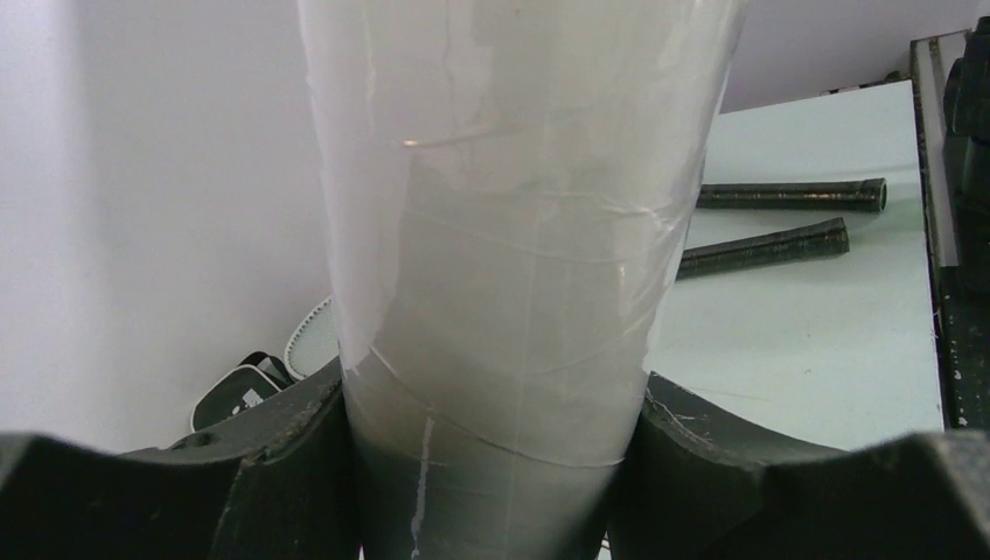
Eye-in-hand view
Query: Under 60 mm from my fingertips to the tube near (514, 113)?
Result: no
